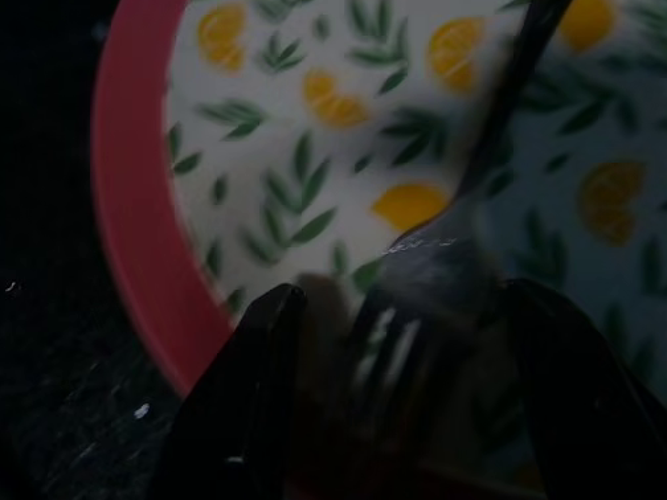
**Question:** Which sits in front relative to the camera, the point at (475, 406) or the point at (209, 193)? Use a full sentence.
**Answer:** Of the two, the point at (475, 406) and the point at (209, 193), the one nearest the camera is the point at (475, 406).

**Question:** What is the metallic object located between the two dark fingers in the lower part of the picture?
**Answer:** A fork

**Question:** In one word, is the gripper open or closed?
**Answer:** Open

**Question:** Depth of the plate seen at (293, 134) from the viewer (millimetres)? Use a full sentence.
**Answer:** The range from the camera to the plate seen at (293, 134) is 121 millimeters.

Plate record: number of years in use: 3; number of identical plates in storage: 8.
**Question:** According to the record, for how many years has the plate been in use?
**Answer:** The plate has been in use for 3 years.

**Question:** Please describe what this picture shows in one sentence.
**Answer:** A dimly lit view shows a fork between two dark gripper fingers, above a red-rimmed plate decorated with citrus fruit and green leaves, on a dark speckled surface.

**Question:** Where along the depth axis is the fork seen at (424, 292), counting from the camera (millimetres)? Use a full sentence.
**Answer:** The z-distance from the camera to the fork seen at (424, 292) is 104 millimeters.

